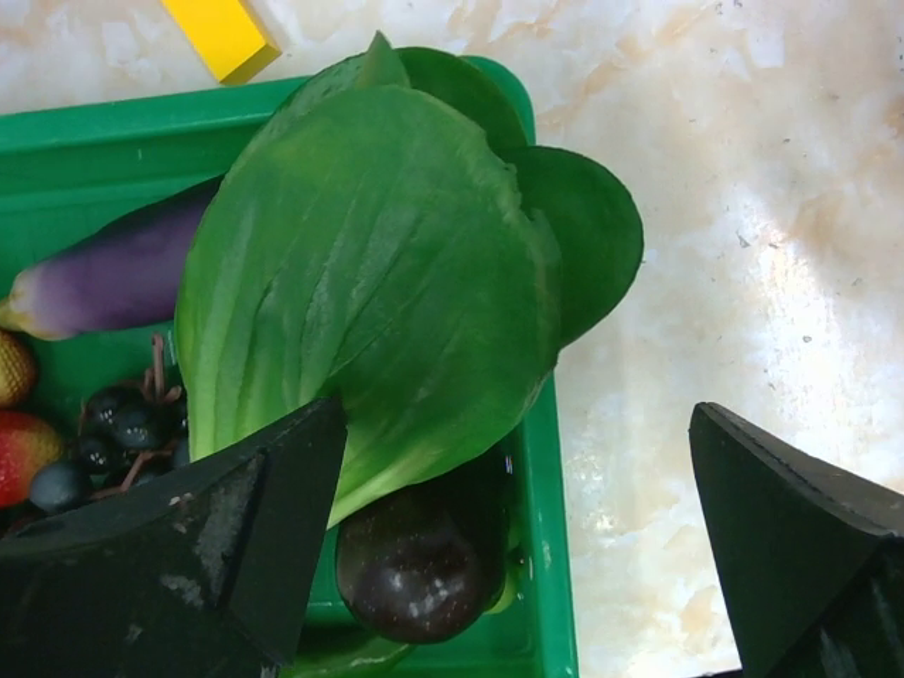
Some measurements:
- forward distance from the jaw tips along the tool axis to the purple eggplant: 74 millimetres
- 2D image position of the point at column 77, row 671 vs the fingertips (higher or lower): lower
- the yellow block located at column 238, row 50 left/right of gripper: left
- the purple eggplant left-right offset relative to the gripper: 149 millimetres left
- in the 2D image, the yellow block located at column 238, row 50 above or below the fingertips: above
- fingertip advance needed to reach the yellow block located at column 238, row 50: 148 millimetres
